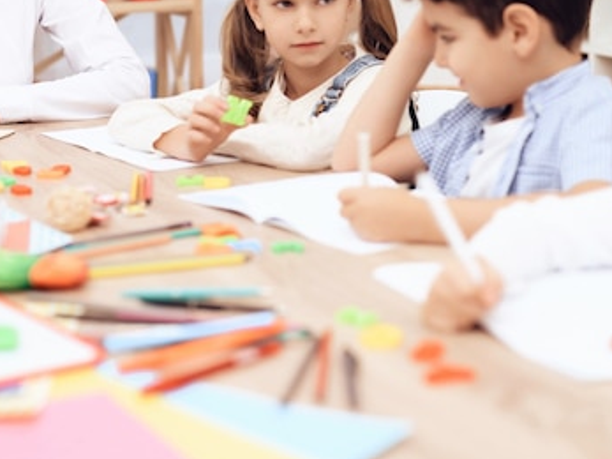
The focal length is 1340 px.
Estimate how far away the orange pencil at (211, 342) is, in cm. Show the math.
Edges: (120, 367), (284, 328)
True span across the line of sight ≈ 12.1 cm
Span in the image = √((284 - 120)² + (367 - 328)²) = 169 px
Depth = focal length × true span / span in the image = 1340 × 12.1 / 169 = 95.9 cm
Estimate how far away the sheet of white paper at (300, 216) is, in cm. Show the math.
Edges: (183, 196), (390, 248)
True span across the line of sight ≈ 22.6 cm
Span in the image = √((390 - 183)² + (248 - 196)²) = 213 px
Depth = focal length × true span / span in the image = 1340 × 22.6 / 213 = 142.2 cm
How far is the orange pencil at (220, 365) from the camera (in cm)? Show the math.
Edges: (142, 387), (282, 342)
True span across the line of sight ≈ 10.2 cm
Span in the image = √((282 - 142)² + (387 - 342)²) = 147 px
Depth = focal length × true span / span in the image = 1340 × 10.2 / 147 = 93.0 cm
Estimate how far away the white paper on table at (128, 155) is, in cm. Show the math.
Edges: (44, 133), (237, 162)
True span across the line of sight ≈ 26.7 cm
Span in the image = √((237 - 44)² + (162 - 133)²) = 195 px
Depth = focal length × true span / span in the image = 1340 × 26.7 / 195 = 183.5 cm
